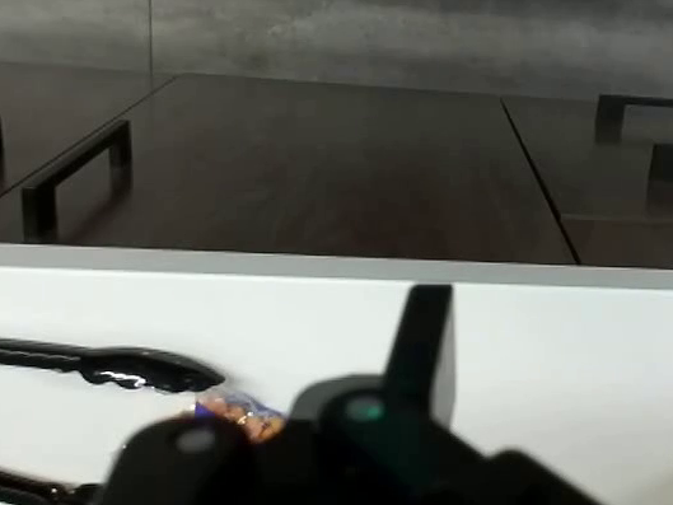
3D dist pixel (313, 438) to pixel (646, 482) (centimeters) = 54
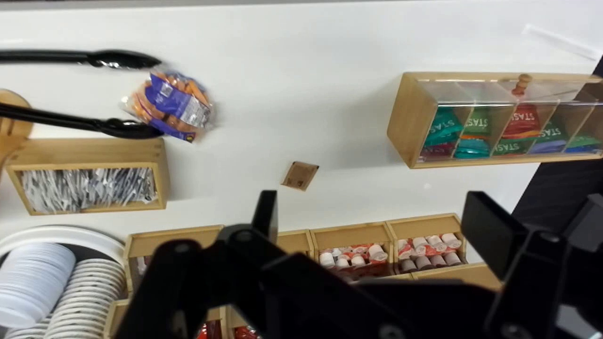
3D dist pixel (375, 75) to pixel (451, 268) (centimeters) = 39
